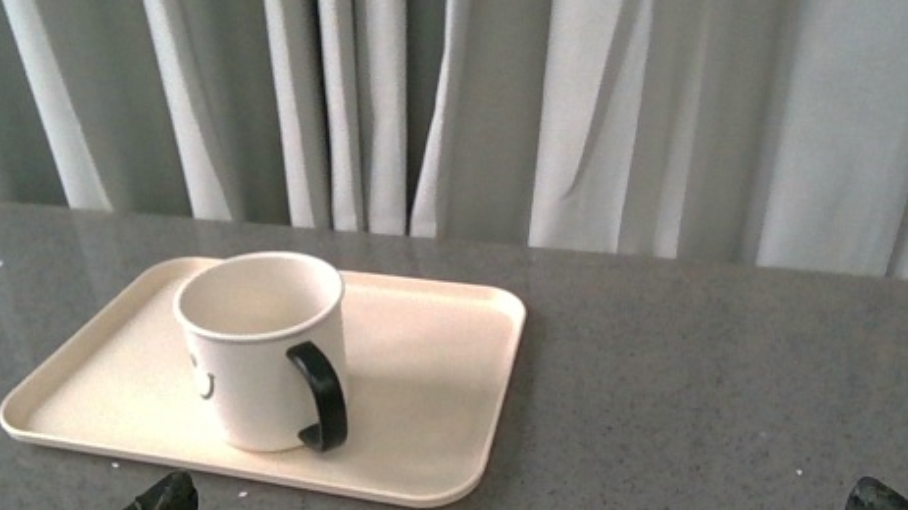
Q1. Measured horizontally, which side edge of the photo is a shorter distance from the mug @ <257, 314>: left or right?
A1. left

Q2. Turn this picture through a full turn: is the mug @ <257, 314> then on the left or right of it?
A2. left

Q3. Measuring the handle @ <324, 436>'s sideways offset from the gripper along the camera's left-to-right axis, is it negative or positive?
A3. negative

